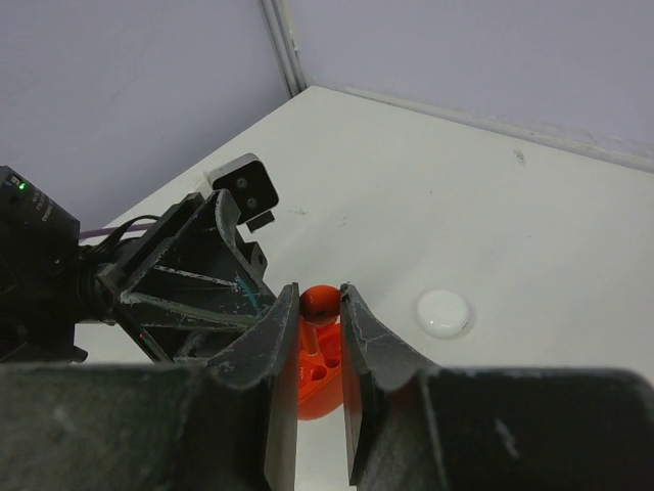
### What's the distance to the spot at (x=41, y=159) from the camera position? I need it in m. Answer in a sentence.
Along the camera's viewing axis, the spot at (x=41, y=159) is 0.587 metres out.

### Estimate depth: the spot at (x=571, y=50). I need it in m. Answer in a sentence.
Seen from the camera, the spot at (x=571, y=50) lies at a depth of 0.433 metres.

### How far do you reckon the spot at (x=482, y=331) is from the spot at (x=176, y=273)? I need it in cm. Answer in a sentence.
The vector from the spot at (x=482, y=331) to the spot at (x=176, y=273) has a length of 28.1 centimetres.

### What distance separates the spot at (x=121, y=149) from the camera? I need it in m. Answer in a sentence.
The spot at (x=121, y=149) sits 0.658 metres from the camera.

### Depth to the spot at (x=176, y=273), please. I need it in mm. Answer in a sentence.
From the lens, the spot at (x=176, y=273) is about 203 millimetres away.

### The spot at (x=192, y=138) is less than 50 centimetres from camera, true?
no

